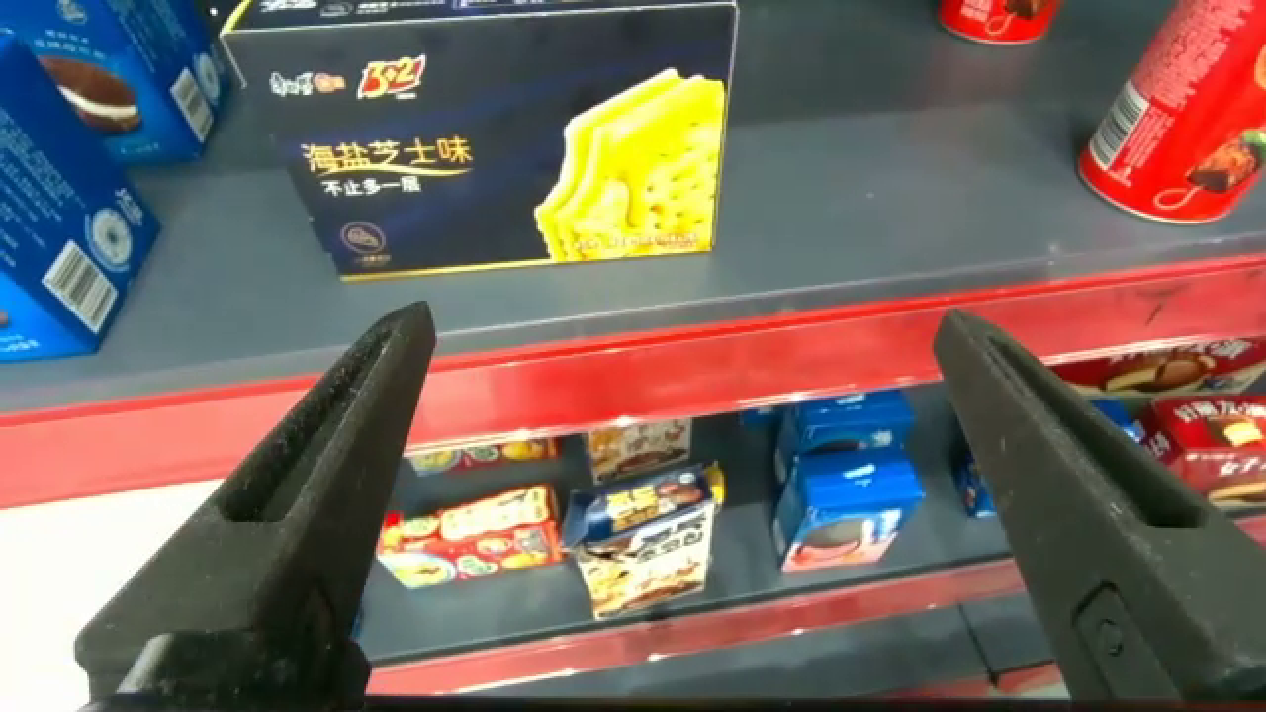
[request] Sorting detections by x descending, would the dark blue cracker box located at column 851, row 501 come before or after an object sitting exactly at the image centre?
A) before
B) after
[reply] A)
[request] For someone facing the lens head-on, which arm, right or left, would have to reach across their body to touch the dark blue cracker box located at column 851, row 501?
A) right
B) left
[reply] A)
